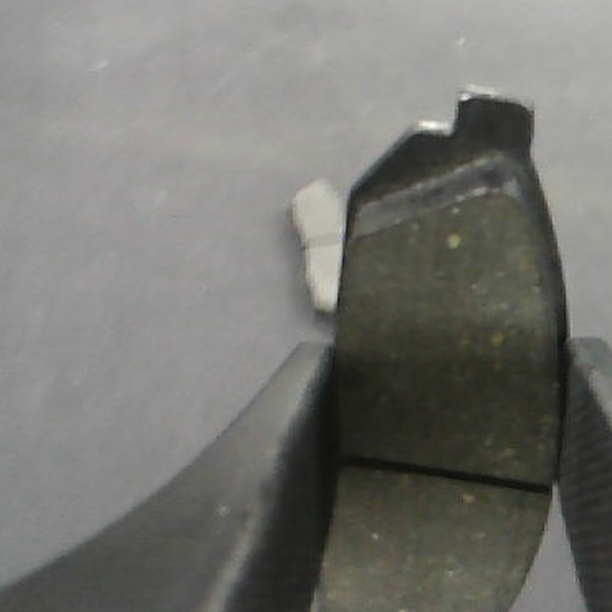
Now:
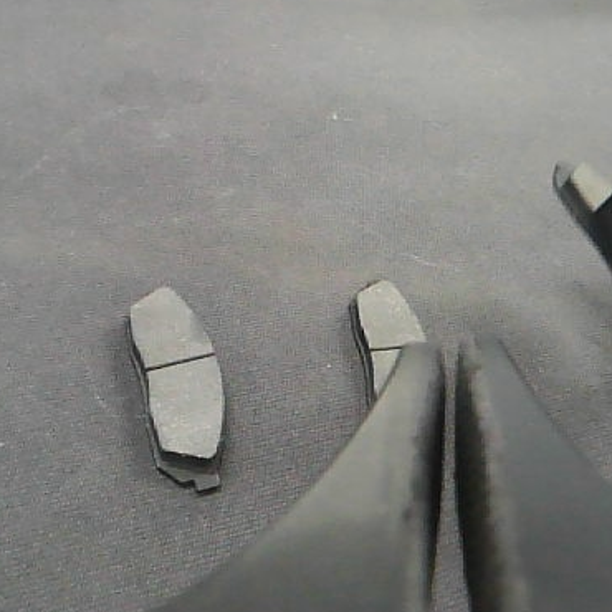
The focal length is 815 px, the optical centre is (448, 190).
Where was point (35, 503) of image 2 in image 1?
[228, 333]
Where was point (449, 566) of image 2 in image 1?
hidden
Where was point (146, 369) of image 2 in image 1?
[305, 242]
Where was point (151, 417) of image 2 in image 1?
[309, 278]
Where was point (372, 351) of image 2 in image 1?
hidden
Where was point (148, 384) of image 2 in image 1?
[306, 254]
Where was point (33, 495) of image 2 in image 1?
[227, 327]
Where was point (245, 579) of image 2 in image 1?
on the gripper
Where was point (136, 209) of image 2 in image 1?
[297, 119]
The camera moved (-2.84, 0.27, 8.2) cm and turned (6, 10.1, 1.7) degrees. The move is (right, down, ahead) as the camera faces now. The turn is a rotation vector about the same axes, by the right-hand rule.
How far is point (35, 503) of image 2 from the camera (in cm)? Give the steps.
Same point in image 1: (228, 333)
Lens distortion: small
Without the rotation = (228, 333) rotated by (-6, -10.1, -1.7) degrees = (62, 446)
Shift in y = 446 − 503 = -57 px
Pixels from centre = 446 − 190 = 256 px
Depth = (focal length × move down − pixels from centre × move ahead) ÷ shift = (815 × 0.27 − 256 × 8.2) ÷ (-57) = (220.05 − 2099.2) ÷ (-57) = -1879.15 ÷ (-57) = 33.0 cm
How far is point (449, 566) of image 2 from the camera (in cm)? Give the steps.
Same point in image 1: hidden, so can't triangulate
Estimated depth ≈ 33.5 cm
